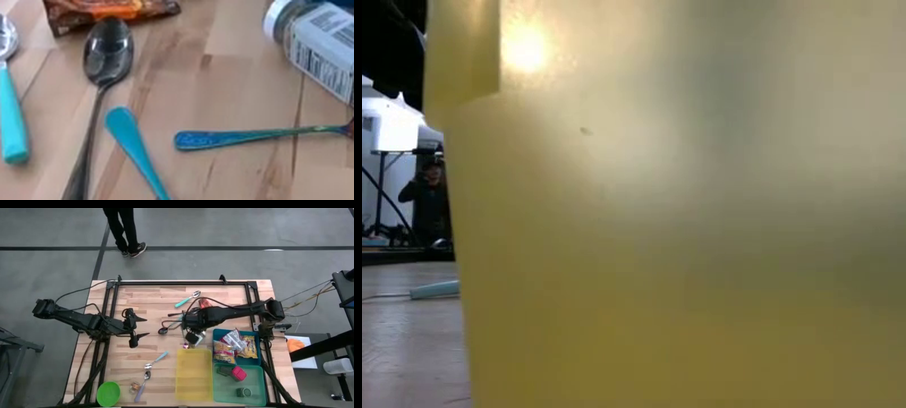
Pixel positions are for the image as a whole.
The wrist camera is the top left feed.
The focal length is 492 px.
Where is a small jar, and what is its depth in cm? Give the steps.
Pixel: (336, 43)
Opposite edges: (313, 80), (352, 15)
Span in pixels = √((352 - 313)² + (80 - 15)²) = 76 px
Physical span ≈ 5.5 cm
Depth = focal length · physical span / span in pixels = 492 · 5.5 / 76 = 35.6 cm
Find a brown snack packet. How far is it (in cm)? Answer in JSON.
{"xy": [109, 0], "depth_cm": 47.1}
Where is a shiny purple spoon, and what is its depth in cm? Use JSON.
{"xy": [303, 130], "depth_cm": 34.9}
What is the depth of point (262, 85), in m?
0.389
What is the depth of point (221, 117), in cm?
37.1
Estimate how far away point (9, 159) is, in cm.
35.3
